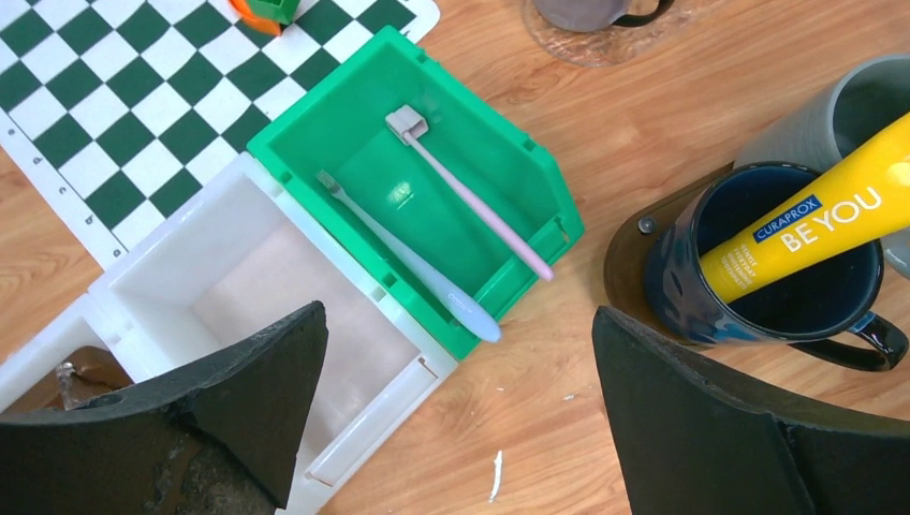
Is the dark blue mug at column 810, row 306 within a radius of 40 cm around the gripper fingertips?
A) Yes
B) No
A)

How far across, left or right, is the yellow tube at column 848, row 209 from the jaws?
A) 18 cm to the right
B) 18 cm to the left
A)

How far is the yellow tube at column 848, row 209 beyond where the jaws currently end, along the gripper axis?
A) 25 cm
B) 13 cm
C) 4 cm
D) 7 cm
D)

